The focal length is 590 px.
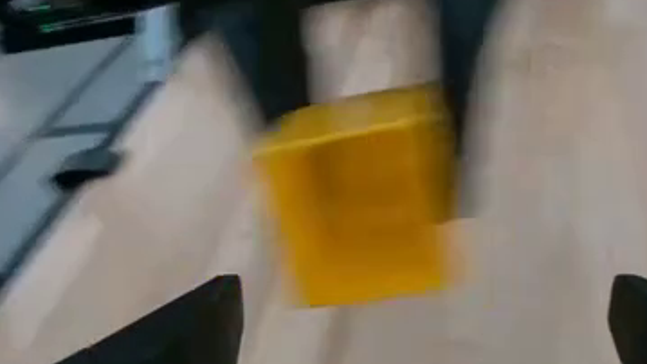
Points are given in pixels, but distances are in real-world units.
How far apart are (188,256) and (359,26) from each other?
0.27 metres

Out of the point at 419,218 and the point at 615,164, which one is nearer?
the point at 419,218

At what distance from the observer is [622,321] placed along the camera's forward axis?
9.5 cm

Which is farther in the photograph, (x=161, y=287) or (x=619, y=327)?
(x=161, y=287)

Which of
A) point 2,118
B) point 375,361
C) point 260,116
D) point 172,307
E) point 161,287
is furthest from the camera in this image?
point 2,118

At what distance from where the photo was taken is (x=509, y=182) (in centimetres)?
31.7

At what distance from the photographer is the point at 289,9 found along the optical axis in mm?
155

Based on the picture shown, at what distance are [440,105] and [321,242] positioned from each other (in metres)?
0.04

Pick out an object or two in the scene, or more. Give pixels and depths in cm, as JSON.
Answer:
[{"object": "block", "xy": [359, 197], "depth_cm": 10.9}]

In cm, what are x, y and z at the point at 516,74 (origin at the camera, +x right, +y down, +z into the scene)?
(13.2, -7.3, 39.2)

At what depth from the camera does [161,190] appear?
0.41 m

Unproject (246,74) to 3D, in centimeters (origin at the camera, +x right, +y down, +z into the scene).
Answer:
(-1.8, -2.5, 13.8)

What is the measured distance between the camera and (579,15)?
1.396ft

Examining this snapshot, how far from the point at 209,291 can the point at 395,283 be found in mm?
39

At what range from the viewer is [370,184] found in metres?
0.11

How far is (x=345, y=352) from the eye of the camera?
266 mm

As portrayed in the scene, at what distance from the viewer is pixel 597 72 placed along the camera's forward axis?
0.37m

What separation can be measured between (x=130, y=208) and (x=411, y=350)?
23.1cm
